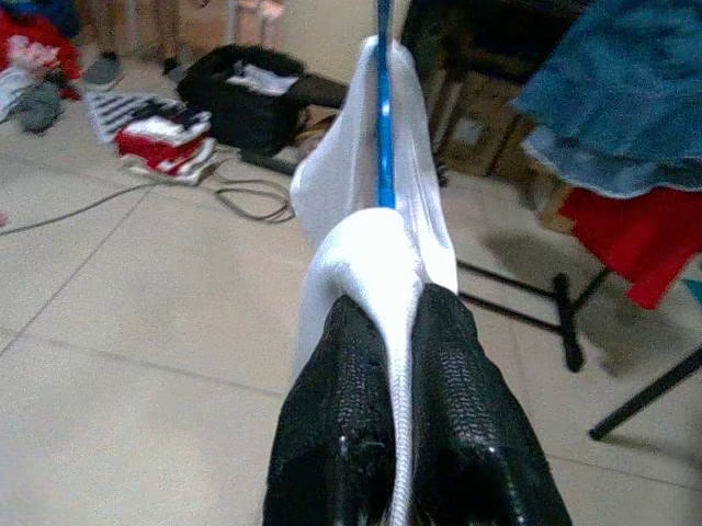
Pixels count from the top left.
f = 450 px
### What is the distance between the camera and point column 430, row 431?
roughly 6.0cm

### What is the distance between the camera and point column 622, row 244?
roughly 97.9cm

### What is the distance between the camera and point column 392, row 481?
roughly 6.1cm

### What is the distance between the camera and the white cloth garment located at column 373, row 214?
roughly 9.9cm

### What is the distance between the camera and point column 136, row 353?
roughly 91.4cm

